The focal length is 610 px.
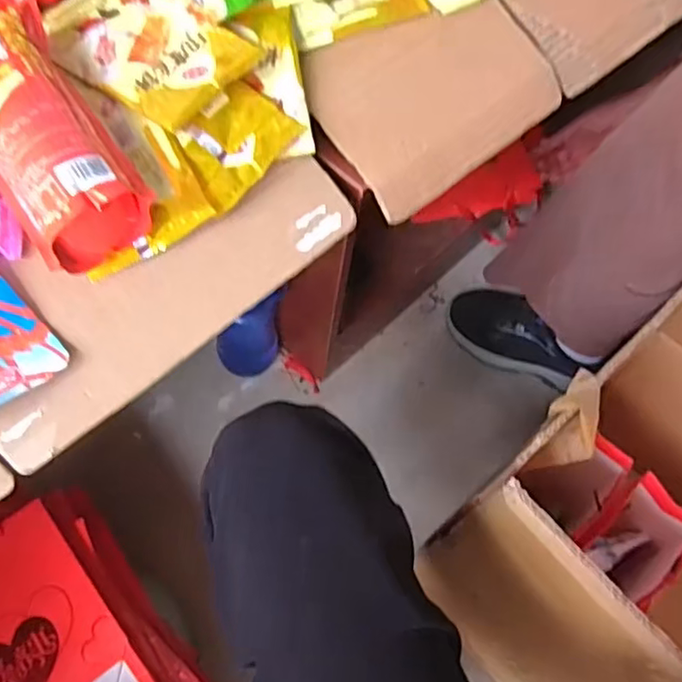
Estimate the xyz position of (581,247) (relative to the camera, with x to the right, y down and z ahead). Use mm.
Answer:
(273, -97, 761)

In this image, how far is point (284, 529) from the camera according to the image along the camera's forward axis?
0.390m

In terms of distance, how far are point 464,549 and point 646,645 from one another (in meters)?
0.184

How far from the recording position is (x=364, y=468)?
425 millimetres

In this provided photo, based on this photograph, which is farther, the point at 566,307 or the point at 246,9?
the point at 566,307

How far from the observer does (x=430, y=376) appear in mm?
959

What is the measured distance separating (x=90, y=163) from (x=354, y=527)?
0.289 metres

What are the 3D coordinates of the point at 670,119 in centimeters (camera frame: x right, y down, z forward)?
(28.0, -18.1, 59.5)

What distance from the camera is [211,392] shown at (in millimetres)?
936

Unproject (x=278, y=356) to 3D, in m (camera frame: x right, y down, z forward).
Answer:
(-0.101, 0.033, 0.963)

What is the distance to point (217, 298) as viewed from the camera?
1.530 ft

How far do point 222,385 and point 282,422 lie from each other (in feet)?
1.750

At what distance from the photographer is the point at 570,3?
65.4 cm

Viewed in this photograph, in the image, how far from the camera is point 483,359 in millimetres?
948

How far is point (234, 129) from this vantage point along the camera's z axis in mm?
498

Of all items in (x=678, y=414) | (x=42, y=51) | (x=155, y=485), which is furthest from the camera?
(x=155, y=485)

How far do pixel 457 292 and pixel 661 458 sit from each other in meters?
0.386

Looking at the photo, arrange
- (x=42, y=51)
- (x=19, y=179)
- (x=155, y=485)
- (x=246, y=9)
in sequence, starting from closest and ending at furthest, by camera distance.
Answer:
1. (x=19, y=179)
2. (x=42, y=51)
3. (x=246, y=9)
4. (x=155, y=485)

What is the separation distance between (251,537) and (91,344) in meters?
0.179

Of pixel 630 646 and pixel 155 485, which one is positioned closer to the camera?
pixel 630 646

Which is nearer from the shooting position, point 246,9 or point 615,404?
point 246,9

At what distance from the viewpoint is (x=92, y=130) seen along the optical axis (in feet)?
1.437

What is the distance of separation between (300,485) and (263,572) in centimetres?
6.3
